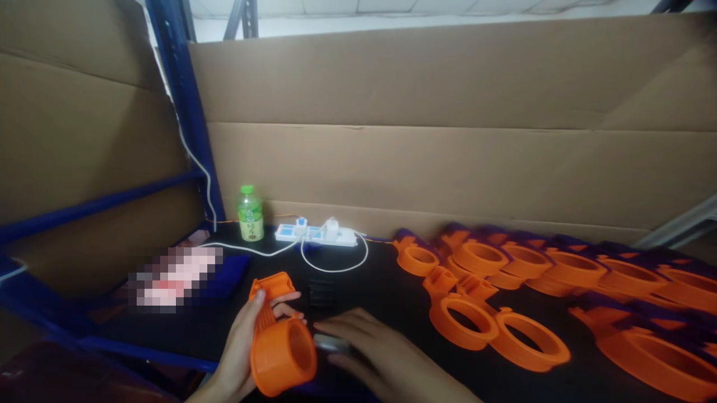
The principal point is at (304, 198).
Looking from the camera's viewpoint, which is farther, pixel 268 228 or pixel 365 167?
pixel 268 228

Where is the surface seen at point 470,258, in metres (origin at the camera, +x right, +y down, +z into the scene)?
(0.361, 0.174, 0.389)

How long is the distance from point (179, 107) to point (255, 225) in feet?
1.294

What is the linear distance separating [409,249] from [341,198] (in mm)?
232

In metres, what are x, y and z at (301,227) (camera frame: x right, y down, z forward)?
(-0.007, 0.118, 0.531)

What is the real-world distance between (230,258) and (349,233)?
32.9 cm

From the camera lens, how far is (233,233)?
57.8 cm

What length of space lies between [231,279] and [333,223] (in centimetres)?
28.6

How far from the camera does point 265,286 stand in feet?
0.968

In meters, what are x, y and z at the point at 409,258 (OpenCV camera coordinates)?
(0.250, 0.191, 0.425)

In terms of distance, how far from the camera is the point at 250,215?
44.8 centimetres

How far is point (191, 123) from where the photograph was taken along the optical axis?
41.3cm

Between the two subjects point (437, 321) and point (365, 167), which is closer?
point (437, 321)

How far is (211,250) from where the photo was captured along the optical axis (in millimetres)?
627

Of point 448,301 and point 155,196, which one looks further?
point 155,196

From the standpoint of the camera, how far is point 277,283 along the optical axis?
0.956 feet

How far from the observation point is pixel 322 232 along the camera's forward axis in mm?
515

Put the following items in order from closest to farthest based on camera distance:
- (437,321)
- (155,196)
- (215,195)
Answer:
(437,321) → (155,196) → (215,195)

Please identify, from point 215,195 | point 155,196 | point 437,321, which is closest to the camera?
point 437,321

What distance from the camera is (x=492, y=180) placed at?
1.388ft

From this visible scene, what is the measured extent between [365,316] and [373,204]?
0.326 m

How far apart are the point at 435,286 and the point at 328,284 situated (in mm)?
229

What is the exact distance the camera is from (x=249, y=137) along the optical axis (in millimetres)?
429
